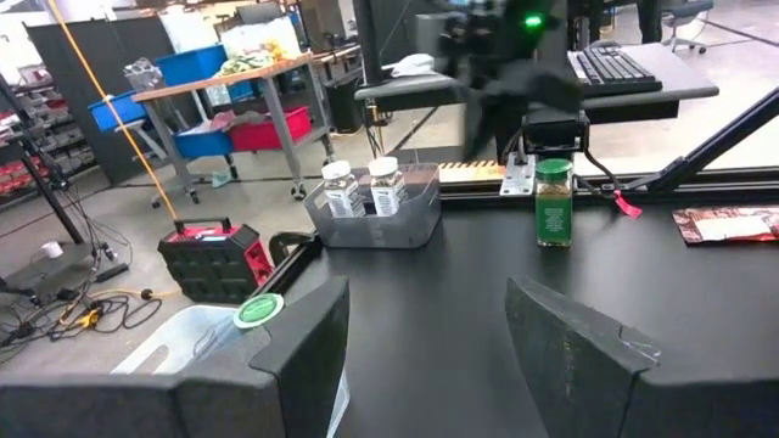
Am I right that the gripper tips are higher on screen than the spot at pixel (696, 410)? Yes.
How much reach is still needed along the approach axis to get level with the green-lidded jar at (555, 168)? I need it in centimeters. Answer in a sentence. Only counting the approach direction, the green-lidded jar at (555, 168) is forward of the fingertip plane by 37.4 centimeters.
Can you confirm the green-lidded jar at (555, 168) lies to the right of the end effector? yes
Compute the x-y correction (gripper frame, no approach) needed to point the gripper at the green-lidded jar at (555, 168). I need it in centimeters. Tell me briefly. Shift 18.6 centimeters right and 4.6 centimeters down.
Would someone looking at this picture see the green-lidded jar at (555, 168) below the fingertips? No.
